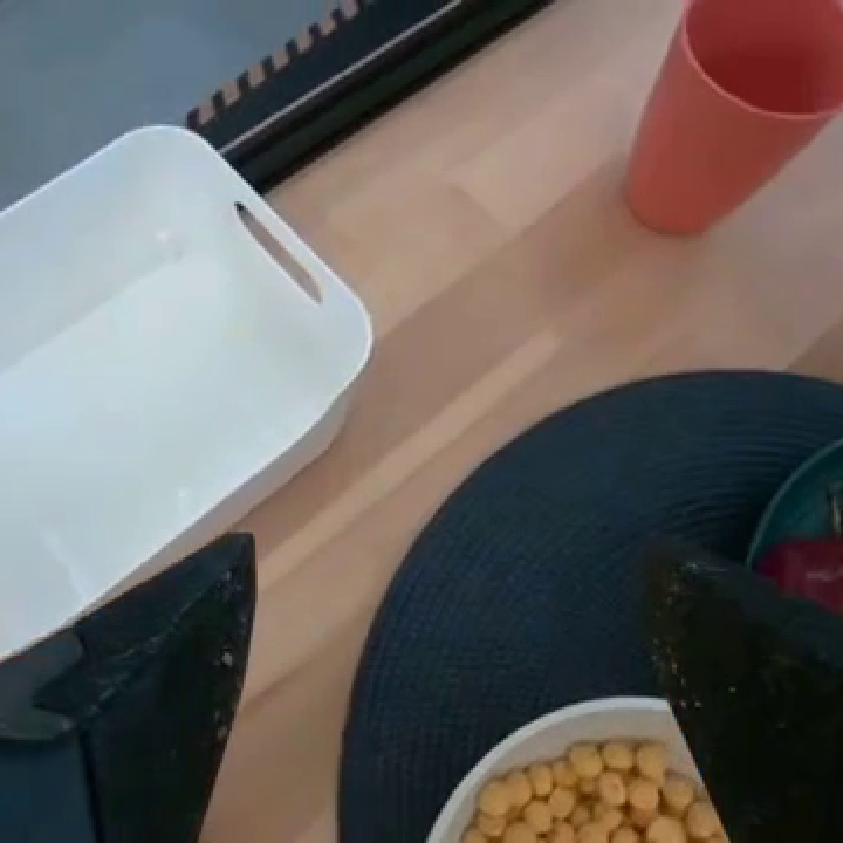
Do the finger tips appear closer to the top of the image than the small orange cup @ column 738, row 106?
no

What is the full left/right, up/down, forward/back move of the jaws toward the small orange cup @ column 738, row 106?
right: 13.4 cm, then up: 7.4 cm, then forward: 22.9 cm

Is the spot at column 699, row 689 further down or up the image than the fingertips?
down

